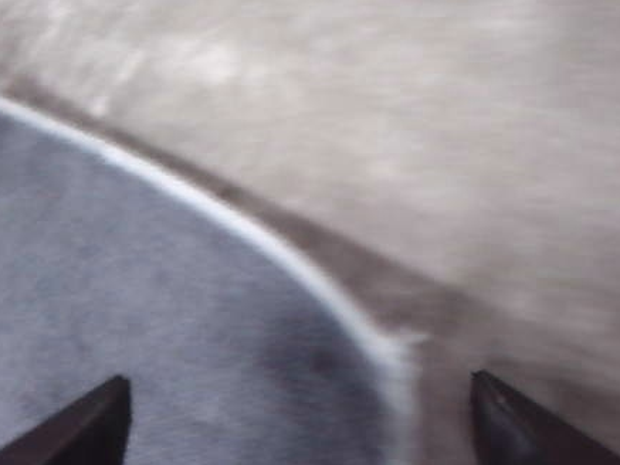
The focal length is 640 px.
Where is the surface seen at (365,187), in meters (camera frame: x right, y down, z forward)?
(0.013, -0.011, 0.153)

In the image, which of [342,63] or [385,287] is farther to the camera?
[342,63]

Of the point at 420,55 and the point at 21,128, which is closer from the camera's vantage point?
the point at 420,55

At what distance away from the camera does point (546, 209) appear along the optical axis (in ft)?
0.42

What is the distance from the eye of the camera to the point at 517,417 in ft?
0.34

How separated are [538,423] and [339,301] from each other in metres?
0.06

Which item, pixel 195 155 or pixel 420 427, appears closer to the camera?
pixel 420 427

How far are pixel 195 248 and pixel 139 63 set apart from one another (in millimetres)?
75

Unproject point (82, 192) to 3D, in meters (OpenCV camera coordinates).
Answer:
(-0.076, -0.014, 0.215)

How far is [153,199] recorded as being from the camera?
0.19 m

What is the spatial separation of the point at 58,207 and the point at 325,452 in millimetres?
133

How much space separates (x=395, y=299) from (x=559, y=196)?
4.0 centimetres

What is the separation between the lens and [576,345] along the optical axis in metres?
0.12

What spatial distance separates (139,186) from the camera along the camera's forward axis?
0.654 ft

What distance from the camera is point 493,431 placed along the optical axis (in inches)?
4.34

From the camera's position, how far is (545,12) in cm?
14.0

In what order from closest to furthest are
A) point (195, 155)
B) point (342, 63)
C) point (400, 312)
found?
point (400, 312)
point (342, 63)
point (195, 155)

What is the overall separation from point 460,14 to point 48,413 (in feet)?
0.54

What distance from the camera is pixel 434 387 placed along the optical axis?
0.433 feet

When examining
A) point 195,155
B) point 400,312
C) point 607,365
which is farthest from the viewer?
point 195,155

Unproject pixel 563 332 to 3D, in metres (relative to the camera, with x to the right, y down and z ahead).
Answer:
(0.047, 0.019, 0.121)

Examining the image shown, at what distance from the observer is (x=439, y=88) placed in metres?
0.15
